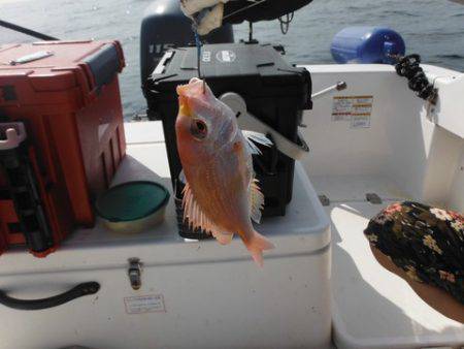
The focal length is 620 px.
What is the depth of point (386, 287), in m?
1.73
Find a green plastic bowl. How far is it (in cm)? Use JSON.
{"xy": [133, 205], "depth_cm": 132.3}
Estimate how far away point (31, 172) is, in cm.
116.0
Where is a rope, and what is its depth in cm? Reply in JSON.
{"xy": [416, 76], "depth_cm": 211.9}
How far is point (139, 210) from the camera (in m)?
1.30
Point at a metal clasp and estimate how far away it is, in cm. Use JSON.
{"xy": [135, 273], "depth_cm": 126.1}
